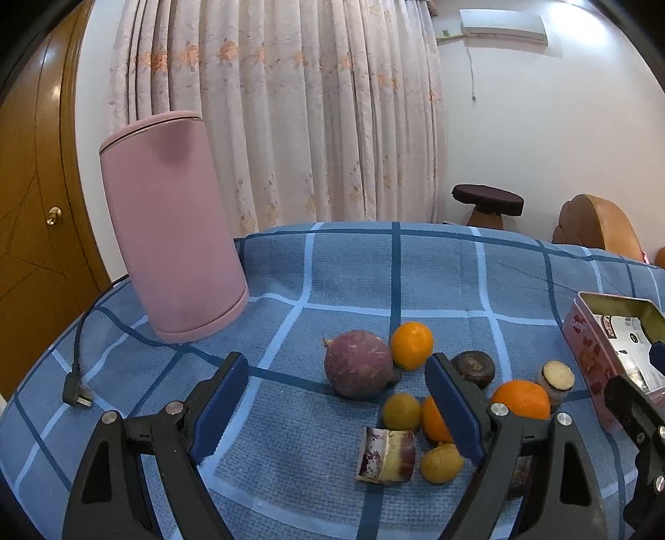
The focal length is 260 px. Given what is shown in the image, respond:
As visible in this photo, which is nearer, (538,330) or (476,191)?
(538,330)

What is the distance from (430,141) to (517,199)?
0.851m

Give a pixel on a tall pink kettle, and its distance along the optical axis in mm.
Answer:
(173, 257), 202 mm

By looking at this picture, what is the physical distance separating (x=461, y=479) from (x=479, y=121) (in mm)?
2605

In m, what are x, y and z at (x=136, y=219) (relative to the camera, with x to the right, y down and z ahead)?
(-0.176, -0.059, 0.172)

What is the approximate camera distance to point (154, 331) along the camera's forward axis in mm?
240

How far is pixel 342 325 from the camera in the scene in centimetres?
24.9

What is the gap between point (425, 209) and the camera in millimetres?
2069

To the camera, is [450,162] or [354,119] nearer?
[354,119]

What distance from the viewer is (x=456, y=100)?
171.8 cm

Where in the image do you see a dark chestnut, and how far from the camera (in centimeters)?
(474,368), 16.1 centimeters

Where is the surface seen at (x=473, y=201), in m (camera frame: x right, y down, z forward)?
(1.047, -0.642, 1.650)

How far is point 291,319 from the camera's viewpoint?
25.9 centimetres

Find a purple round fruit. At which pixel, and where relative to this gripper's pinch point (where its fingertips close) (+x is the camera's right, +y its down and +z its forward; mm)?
(357, 363), offset (15, 13, 24)

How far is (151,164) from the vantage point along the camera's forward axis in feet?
0.509

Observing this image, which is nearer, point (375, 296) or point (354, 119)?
point (375, 296)

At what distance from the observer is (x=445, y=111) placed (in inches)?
70.37

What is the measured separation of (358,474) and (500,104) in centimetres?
264.5

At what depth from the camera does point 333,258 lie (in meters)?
0.299

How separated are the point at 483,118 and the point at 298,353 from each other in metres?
2.564
